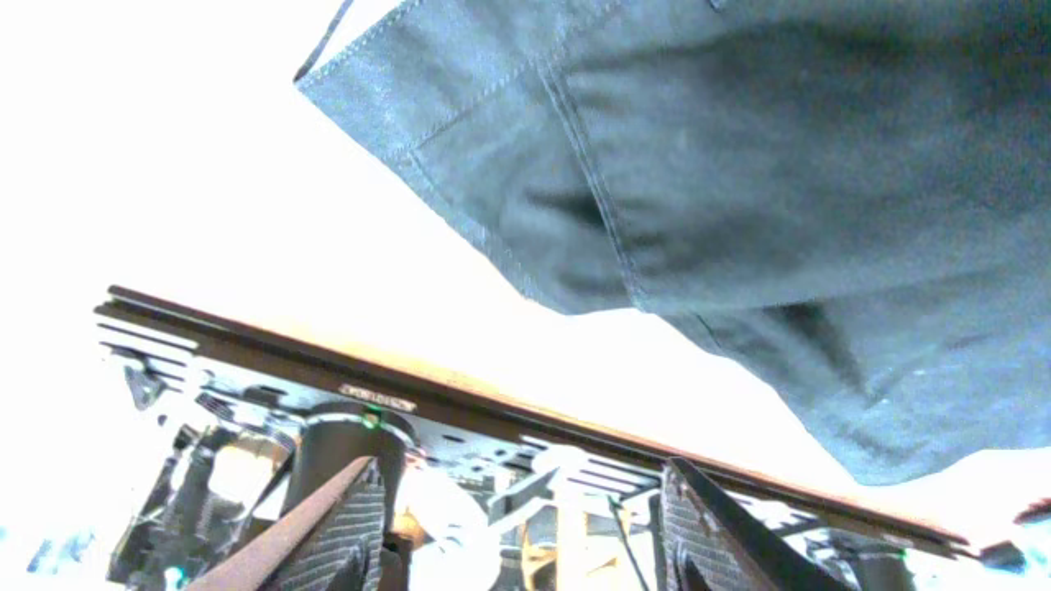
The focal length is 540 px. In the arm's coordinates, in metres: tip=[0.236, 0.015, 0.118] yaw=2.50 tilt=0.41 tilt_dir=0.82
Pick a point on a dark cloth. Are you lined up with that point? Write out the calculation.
Dark cloth: pixel (752, 169)
Going straight down, the gripper lands at: (545, 101)
Offset right in the image ≈ 0.078 m
Offset up in the image ≈ -0.026 m
Image right, in the arm's axes = (cos(yaw), sin(yaw)) = (cos(2.50), sin(2.50)) = (-0.801, 0.598)
Image up, in the arm's axes = (-sin(yaw), cos(yaw)) = (-0.598, -0.801)
Move = offset right × image right + offset up × image up = 0.078 × (-0.801, 0.598) + (-0.026) × (-0.598, -0.801) = (-0.047, 0.067) m
Goal = tip + move = (0.236, 0.015) + (-0.047, 0.067) = (0.189, 0.082) m
Length of the move = √((-0.047)² + 0.067²) = 0.082 m
Lined up (within 0.02 m)? 0.082 ≥ 0.02, so no
